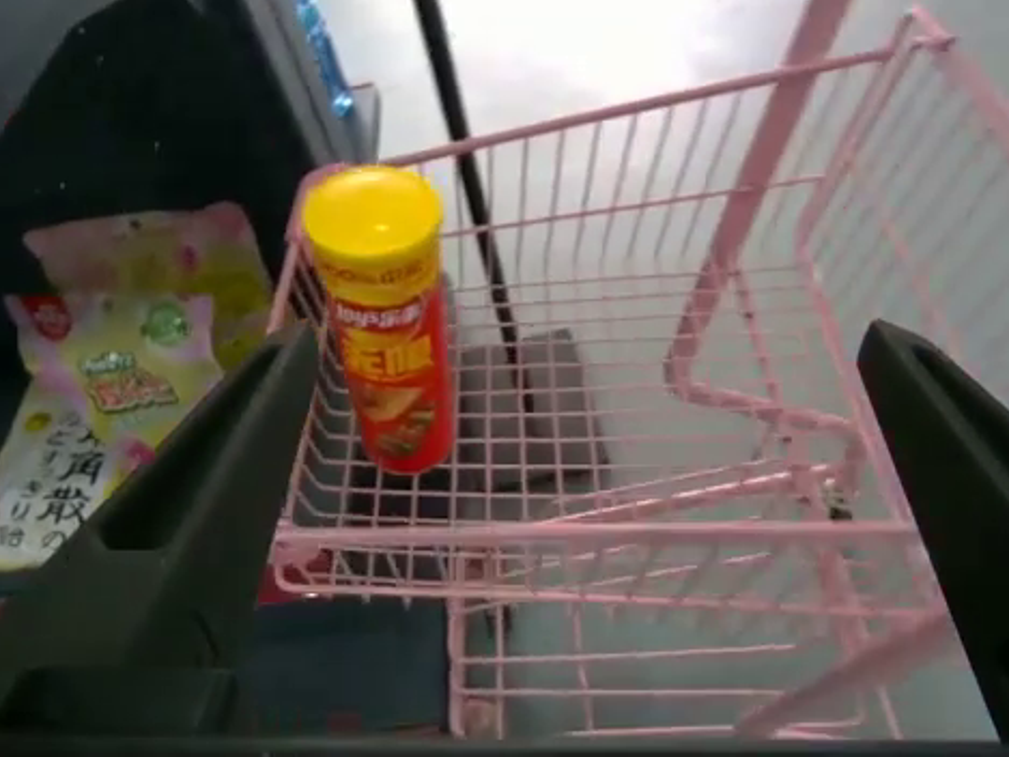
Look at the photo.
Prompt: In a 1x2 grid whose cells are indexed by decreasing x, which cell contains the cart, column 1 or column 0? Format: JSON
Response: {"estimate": "column 0"}

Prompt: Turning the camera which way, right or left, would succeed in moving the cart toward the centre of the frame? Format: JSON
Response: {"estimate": "right"}

